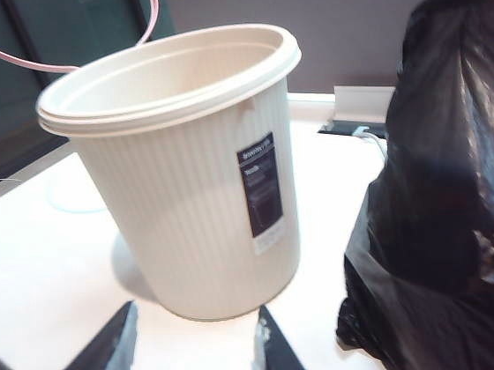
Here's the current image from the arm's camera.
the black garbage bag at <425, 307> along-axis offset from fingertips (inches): 4.8
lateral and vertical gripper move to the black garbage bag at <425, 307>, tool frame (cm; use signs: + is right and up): [13.9, -15.0]
